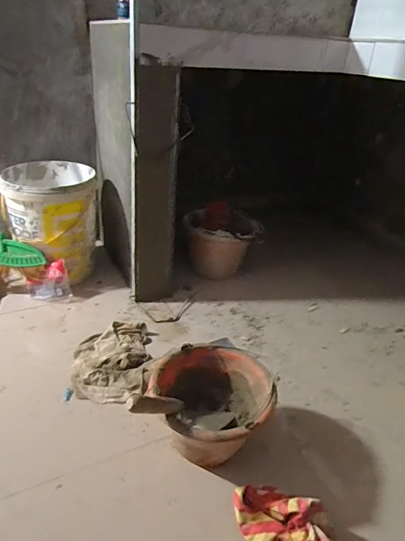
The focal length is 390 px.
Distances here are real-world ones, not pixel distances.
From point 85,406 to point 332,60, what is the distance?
1.249 meters

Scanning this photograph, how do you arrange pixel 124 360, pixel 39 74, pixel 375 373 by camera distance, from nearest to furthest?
pixel 124 360, pixel 375 373, pixel 39 74

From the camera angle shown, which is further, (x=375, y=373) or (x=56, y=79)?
(x=56, y=79)

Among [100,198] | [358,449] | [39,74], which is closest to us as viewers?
[358,449]

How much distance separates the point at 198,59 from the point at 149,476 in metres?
0.993

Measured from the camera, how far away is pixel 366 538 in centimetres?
74.9

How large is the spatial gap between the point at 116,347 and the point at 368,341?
2.528ft

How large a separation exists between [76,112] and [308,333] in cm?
111.3

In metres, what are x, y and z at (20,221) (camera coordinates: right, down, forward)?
(-0.566, -0.153, 1.201)

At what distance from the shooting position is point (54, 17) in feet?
3.995

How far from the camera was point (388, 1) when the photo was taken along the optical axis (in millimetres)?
1552

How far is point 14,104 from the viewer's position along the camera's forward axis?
1.248 m

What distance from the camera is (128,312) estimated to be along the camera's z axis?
1.226m

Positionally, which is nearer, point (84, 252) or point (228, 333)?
point (228, 333)

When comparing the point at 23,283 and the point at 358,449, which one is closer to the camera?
the point at 358,449

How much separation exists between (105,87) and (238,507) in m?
1.196

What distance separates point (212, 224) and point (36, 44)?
2.756ft

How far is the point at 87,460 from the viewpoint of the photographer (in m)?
0.827

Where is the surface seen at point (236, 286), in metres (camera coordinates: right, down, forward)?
(0.123, 0.057, 1.459)

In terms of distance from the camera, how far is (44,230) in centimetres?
118.1

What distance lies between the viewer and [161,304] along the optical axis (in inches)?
50.76

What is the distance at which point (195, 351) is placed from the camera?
2.951ft

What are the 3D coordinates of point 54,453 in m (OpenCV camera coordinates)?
(-0.312, 0.382, 0.833)
